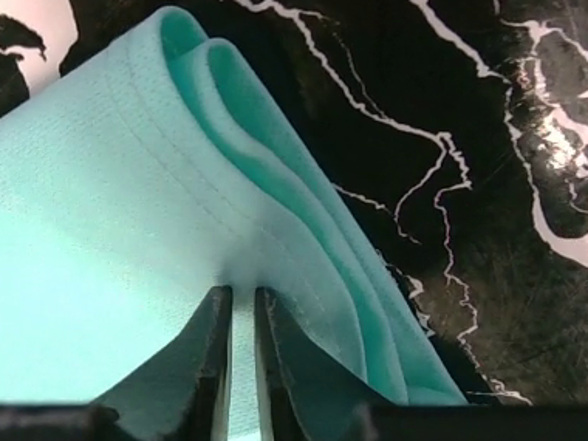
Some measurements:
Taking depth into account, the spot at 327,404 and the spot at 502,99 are 69 mm apart.
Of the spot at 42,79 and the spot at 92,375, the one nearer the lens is the spot at 42,79.
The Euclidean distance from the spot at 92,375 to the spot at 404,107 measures 122 mm.
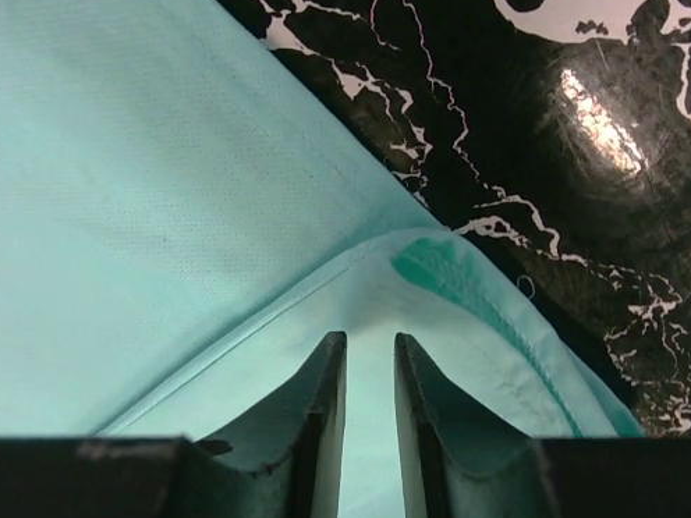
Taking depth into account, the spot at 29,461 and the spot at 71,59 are 143 mm apart.
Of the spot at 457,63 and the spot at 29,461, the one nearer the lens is the spot at 29,461.
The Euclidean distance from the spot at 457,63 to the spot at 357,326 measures 80 mm.
